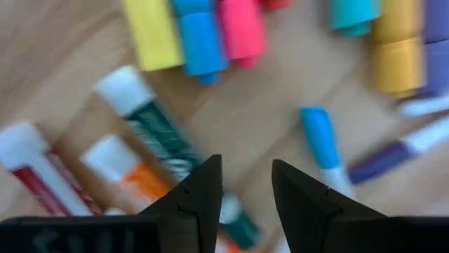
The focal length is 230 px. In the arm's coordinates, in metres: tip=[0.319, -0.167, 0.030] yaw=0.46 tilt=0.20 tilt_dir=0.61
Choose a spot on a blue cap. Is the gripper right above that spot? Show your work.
Blue cap: pixel (317, 123)
Spot straight below the gripper: (235, 147)
Error right in the picture ≈ 0.041 m
Error up in the picture ≈ 0.017 m
Picture right, in the arm's axes = (cos(yaw), sin(yaw)) = (cos(0.46), sin(0.46)) = (0.896, 0.444)
Picture up, in the arm's axes = (-sin(yaw), cos(yaw)) = (-0.444, 0.896)
Move = error right × picture right + error up × picture up = 0.041 × (0.896, 0.444) + 0.017 × (-0.444, 0.896) = (0.029, 0.033) m
Goal = tip + move = (0.319, -0.167) + (0.029, 0.033) = (0.348, -0.134) m
Distance to move = √(0.029² + 0.033²) = 0.044 m
Lined up (within 0.02 m)? 0.044 ≥ 0.02, so no
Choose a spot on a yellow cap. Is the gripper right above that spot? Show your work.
Yellow cap: pixel (400, 73)
Spot straight below the gripper: (235, 147)
Error right in the picture ≈ 0.077 m
Error up in the picture ≈ 0.043 m
Picture right, in the arm's axes = (cos(yaw), sin(yaw)) = (cos(0.46), sin(0.46)) = (0.896, 0.444)
Picture up, in the arm's axes = (-sin(yaw), cos(yaw)) = (-0.444, 0.896)
Move = error right × picture right + error up × picture up = 0.077 × (0.896, 0.444) + 0.043 × (-0.444, 0.896) = (0.050, 0.073) m
Goal = tip + move = (0.319, -0.167) + (0.050, 0.073) = (0.369, -0.094) m
Distance to move = √(0.050² + 0.073²) = 0.088 m
Lined up (within 0.02 m)? 0.088 ≥ 0.02, so no
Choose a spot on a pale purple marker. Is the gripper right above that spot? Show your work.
Pale purple marker: pixel (418, 143)
Spot straight below the gripper: (235, 147)
Error right in the picture ≈ 0.108 m
Error up in the picture ≈ 0.001 m
Picture right, in the arm's axes = (cos(yaw), sin(yaw)) = (cos(0.46), sin(0.46)) = (0.896, 0.444)
Picture up, in the arm's axes = (-sin(yaw), cos(yaw)) = (-0.444, 0.896)
Move = error right × picture right + error up × picture up = 0.108 × (0.896, 0.444) + 0.001 × (-0.444, 0.896) = (0.096, 0.049) m
Goal = tip + move = (0.319, -0.167) + (0.096, 0.049) = (0.415, -0.118) m
Distance to move = √(0.096² + 0.049²) = 0.108 m
Lined up (within 0.02 m)? 0.108 ≥ 0.02, so no
